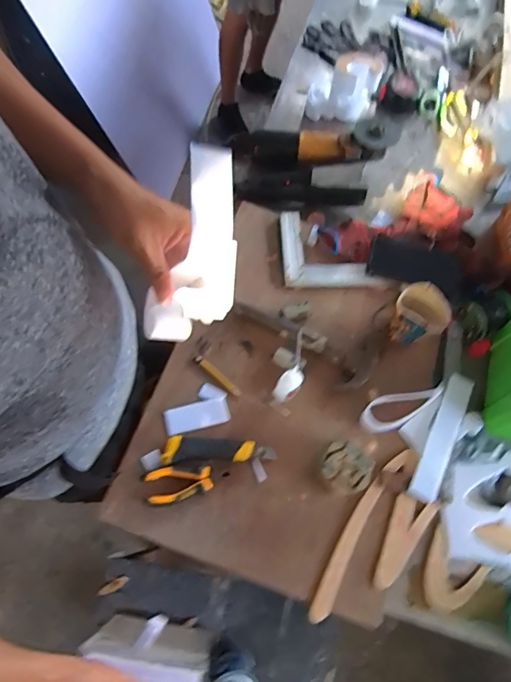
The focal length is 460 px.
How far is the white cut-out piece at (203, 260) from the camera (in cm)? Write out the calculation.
Edge pixels: (230, 149), (175, 342)
True size parallel to the image plane ≈ 19.2 cm
Size in pixels = sqrt((230 - 175)^2 + (342 - 149)^2) = 201 px
Distance = focal length * true size / size in pixels = 460 * 19.2 / 201 = 43.9 cm
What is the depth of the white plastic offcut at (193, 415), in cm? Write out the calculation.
Edge pixels: (164, 423), (228, 408)
True size parallel to the image plane ≈ 10.3 cm
Size in pixels = sqrt((228 - 164)^2 + (423 - 408)^2) = 66 px
Distance = focal length * true size / size in pixels = 460 * 10.3 / 66 = 71.8 cm
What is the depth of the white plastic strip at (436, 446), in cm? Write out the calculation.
Edge pixels: (464, 377), (419, 501)
True size parallel to the image plane ≈ 20.5 cm
Size in pixels = sqrt((464 - 419)^2 + (501 - 377)^2) = 132 px
Distance = focal length * true size / size in pixels = 460 * 20.5 / 132 = 71.4 cm
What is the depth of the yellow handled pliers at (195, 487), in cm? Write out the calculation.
Edge pixels: (143, 480), (211, 469)
True size parallel to the image plane ≈ 10.0 cm
Size in pixels = sqrt((211 - 143)^2 + (480 - 469)^2) = 69 px
Distance = focal length * true size / size in pixels = 460 * 10.0 / 69 = 66.7 cm
